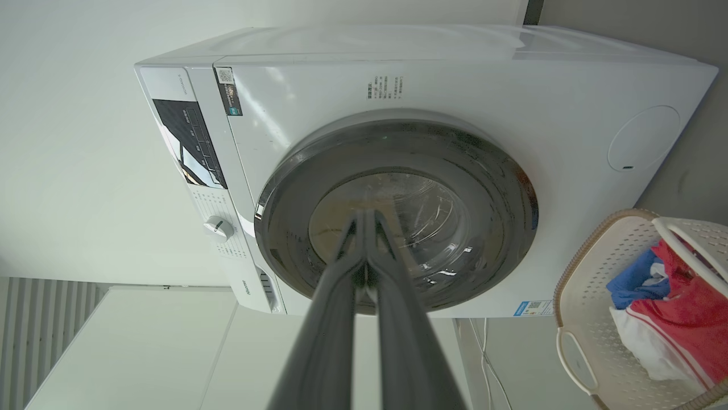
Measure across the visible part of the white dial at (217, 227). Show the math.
Real size ≈ 5.3 cm
Opposite edges: (208, 218), (228, 238)
Size in pixels = √((228 - 208)² + (238 - 218)²) = 28 px
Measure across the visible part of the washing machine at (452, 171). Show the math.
Real size ≈ 81.8 cm
Opposite edges: (179, 171), (655, 171)
Size in pixels = 655 - 179 = 476 px
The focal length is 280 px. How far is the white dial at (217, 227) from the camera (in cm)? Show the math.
Distance = focal length × real size / size in pixels = 280 × 5.3 / 28 = 53.0 cm
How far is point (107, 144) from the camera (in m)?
1.079
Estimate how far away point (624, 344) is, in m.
0.446
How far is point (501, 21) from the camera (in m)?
0.820
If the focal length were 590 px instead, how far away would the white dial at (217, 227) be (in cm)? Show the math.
Distance = focal length × real size / size in pixels = 590 × 5.3 / 28 = 111.7 cm
